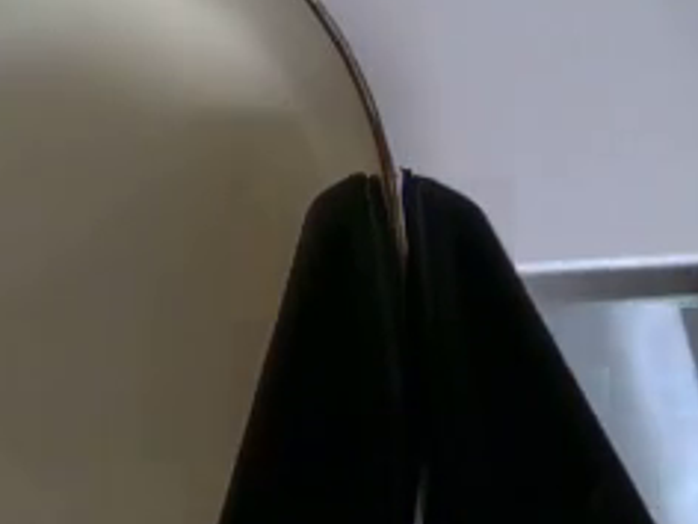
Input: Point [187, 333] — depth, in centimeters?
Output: 16.3 centimeters, roughly.
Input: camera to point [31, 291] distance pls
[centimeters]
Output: It's roughly 16.9 centimeters from the lens.
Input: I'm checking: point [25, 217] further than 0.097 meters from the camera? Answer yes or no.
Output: Yes
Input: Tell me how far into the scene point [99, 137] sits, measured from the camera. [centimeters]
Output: I'd say 16.6 centimeters.
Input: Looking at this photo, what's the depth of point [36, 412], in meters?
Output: It's about 0.168 meters away.
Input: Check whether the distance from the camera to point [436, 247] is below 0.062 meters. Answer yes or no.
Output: No
